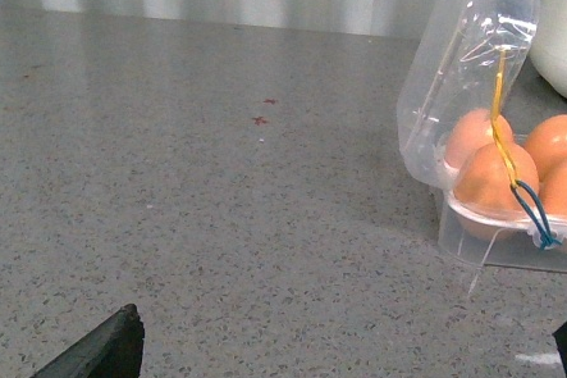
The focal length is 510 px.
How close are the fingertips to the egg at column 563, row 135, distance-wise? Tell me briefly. 24.9 centimetres from the fingertips.
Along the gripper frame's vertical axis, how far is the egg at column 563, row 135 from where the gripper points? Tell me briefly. Move 3.7 centimetres down.
